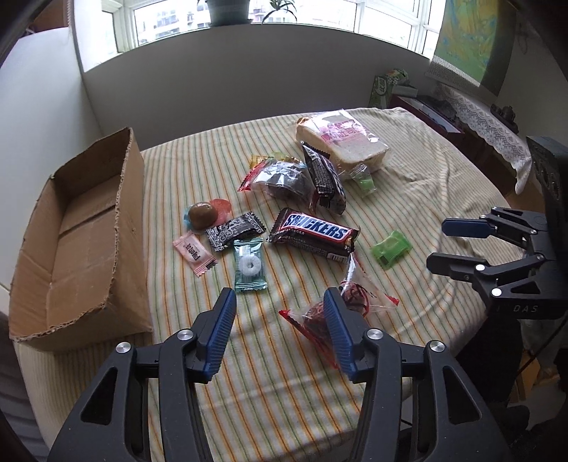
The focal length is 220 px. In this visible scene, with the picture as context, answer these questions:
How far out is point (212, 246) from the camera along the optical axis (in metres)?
0.177

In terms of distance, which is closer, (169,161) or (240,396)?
(240,396)

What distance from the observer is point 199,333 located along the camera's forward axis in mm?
75

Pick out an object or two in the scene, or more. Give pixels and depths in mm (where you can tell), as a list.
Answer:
- red-edged clear packet [355, 302]
- mint packet [249, 265]: 169 mm
- open cardboard box [82, 242]

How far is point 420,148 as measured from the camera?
1.008 ft

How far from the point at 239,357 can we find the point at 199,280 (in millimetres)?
68

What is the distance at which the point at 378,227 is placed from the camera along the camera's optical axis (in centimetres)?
20.1

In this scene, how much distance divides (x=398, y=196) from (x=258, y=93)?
0.640m

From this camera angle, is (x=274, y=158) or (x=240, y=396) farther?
(x=274, y=158)

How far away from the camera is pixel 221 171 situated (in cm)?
24.6

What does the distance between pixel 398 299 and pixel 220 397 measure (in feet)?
0.508

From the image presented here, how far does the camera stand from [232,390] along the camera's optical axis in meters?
0.118

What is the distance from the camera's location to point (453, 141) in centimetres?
57.5

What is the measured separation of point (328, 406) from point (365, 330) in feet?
0.271

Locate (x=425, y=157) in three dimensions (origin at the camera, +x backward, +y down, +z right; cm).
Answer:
(-29.1, -13.3, 24.6)

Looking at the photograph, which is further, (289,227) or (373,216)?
(373,216)

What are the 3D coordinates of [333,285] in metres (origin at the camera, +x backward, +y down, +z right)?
(-0.166, 0.038, 0.042)

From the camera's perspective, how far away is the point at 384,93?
701 mm
